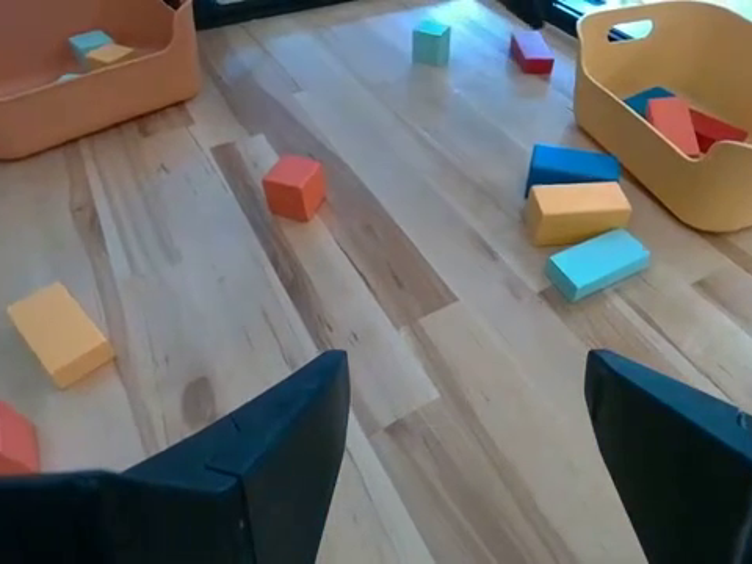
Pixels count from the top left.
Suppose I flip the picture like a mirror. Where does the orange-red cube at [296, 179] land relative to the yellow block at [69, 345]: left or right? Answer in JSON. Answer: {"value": "left"}
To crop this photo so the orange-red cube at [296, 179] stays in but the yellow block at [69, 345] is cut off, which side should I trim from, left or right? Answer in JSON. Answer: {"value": "left"}
